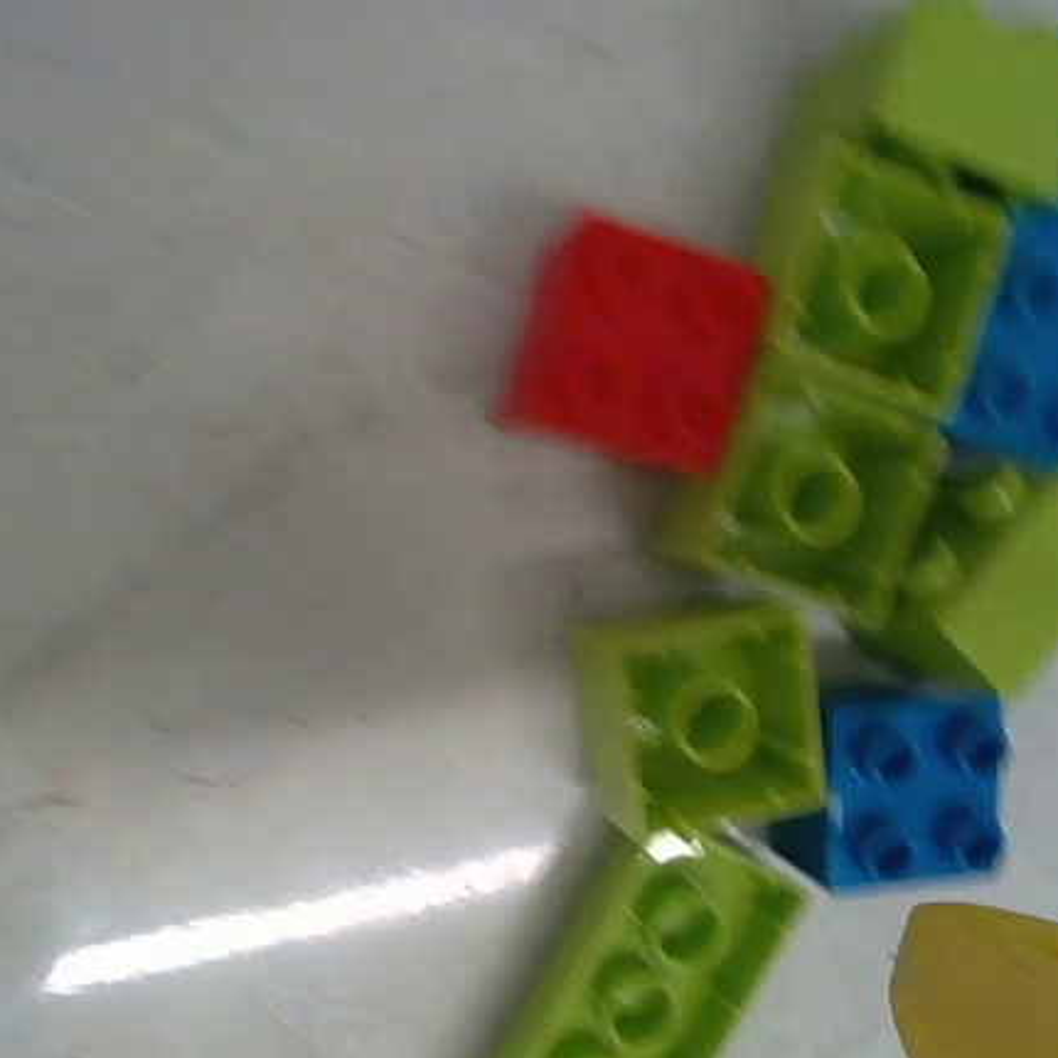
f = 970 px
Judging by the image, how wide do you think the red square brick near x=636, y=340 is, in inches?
1.4 in
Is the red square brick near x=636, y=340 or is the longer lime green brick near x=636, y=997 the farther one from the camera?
The longer lime green brick
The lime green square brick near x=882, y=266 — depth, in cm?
14.6 cm
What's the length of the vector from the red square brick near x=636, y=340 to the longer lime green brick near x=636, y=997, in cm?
11.0 cm
